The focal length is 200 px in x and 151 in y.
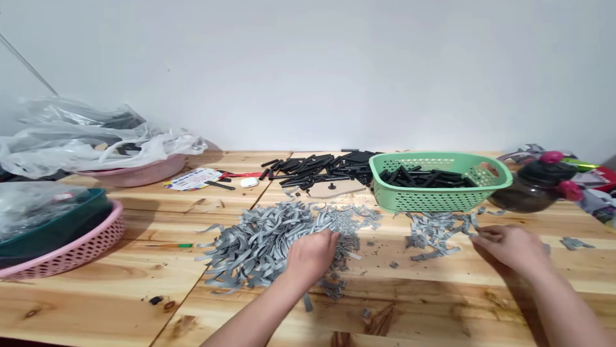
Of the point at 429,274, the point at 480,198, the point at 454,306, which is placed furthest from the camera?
the point at 480,198

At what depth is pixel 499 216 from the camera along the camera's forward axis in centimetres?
39.5

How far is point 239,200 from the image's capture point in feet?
1.85

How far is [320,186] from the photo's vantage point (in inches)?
22.46

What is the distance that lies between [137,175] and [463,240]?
908mm

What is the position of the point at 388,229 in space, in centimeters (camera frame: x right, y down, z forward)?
(17.7, 16.1, 40.4)

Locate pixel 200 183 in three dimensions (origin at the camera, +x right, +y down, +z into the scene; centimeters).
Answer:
(-34.4, 4.5, 68.8)

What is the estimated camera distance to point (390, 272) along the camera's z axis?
310 mm

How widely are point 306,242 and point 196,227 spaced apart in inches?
12.36

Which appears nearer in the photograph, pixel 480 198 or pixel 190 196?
pixel 480 198

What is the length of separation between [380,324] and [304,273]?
5.79 inches

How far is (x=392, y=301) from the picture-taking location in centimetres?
26.5

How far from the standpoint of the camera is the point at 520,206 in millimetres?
399

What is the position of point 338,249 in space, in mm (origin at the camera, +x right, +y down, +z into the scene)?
(61, 197, 366)

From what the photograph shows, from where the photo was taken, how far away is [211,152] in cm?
93.5

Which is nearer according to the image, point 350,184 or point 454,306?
point 454,306

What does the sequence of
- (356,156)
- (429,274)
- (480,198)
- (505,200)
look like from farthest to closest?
(356,156) > (505,200) > (480,198) > (429,274)

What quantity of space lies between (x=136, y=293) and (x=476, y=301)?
1.837 ft

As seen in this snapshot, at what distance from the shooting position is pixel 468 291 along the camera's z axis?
261 mm

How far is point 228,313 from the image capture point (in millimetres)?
290

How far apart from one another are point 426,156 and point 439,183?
11.0 centimetres

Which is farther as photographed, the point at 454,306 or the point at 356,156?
the point at 356,156

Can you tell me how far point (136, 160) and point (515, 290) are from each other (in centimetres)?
90.1
